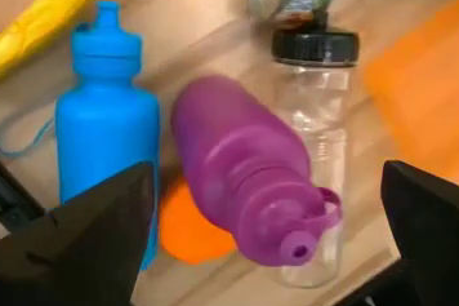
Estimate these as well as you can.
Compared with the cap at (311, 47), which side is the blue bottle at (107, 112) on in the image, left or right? left
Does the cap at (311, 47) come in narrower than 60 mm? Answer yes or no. yes
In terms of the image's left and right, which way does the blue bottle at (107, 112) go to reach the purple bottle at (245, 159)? right
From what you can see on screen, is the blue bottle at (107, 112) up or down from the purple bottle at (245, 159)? up
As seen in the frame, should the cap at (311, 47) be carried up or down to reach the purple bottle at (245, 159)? down
